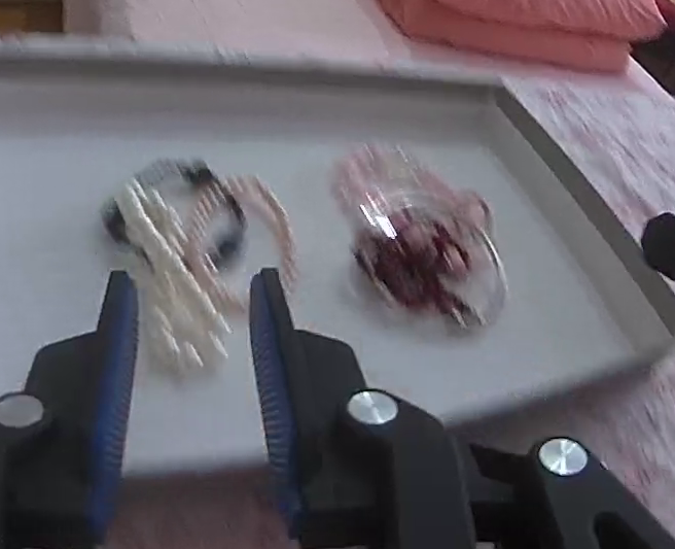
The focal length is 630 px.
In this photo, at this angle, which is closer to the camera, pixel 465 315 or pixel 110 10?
pixel 465 315

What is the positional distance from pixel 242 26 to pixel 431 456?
1058 mm

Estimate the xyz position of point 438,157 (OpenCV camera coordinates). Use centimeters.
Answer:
(5.9, -6.5, 35.9)

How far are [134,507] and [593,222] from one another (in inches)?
10.56

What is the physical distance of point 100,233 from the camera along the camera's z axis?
0.799ft

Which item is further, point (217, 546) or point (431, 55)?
point (431, 55)

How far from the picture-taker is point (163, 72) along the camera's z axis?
0.292m

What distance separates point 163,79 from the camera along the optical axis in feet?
0.964

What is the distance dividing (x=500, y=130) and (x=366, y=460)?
33.7cm

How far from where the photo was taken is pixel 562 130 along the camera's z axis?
17.46 inches

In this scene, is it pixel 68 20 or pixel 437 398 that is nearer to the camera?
pixel 437 398

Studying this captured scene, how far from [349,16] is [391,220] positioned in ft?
3.273

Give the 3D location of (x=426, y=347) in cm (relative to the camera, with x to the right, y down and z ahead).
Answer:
(3.8, 3.1, 26.3)

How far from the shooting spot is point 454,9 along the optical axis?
1.142 meters

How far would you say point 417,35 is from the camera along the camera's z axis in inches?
46.94

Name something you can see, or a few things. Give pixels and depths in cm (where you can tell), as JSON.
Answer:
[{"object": "white tray", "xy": [11, 206], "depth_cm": 23.6}, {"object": "white bead strand", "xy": [173, 289]}, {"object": "black bracelet", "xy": [219, 232]}, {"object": "pink bead bracelet", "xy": [278, 222]}]

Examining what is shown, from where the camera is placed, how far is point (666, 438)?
0.270 m

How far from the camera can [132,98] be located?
0.289 metres
